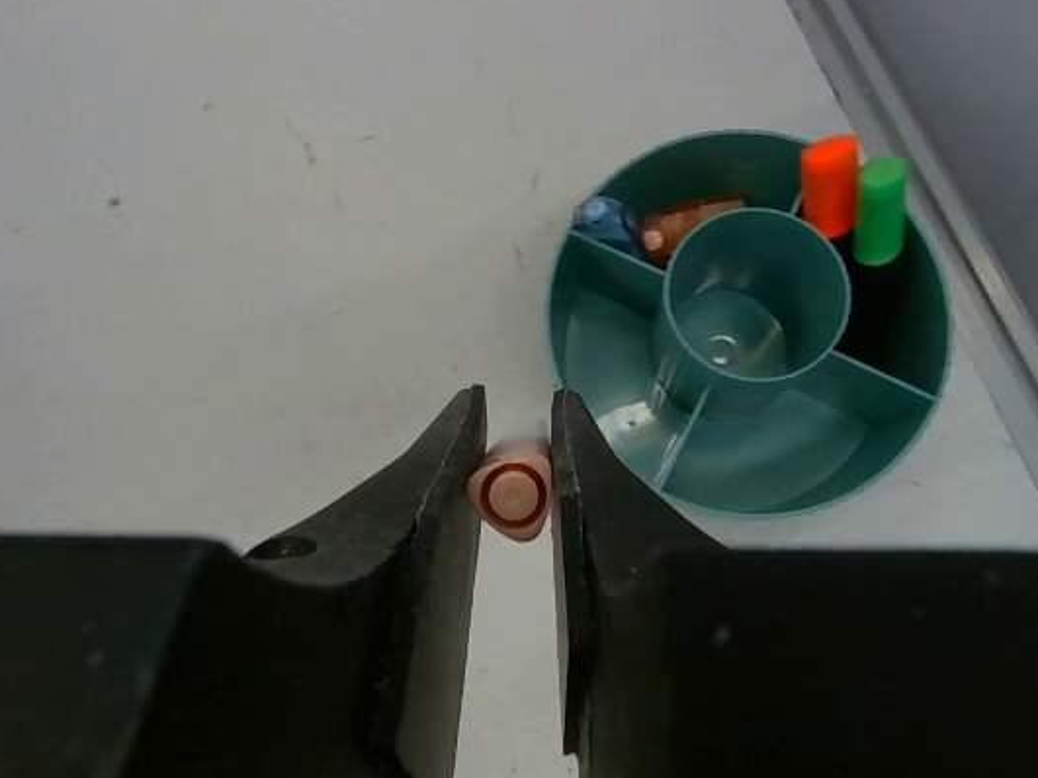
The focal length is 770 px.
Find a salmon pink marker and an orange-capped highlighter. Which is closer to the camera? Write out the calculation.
Salmon pink marker: at (513, 493), depth ≈ 11.3 cm
Orange-capped highlighter: at (829, 178), depth ≈ 27.6 cm
Compare the depths: 11.3 < 27.6
Closer to the camera: salmon pink marker
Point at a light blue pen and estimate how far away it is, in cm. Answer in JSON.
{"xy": [605, 216], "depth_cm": 28.1}
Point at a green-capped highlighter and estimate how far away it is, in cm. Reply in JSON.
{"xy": [880, 210], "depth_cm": 26.7}
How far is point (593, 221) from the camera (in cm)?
28.3
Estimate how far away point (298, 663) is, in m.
0.048
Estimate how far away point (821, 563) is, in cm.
3.4
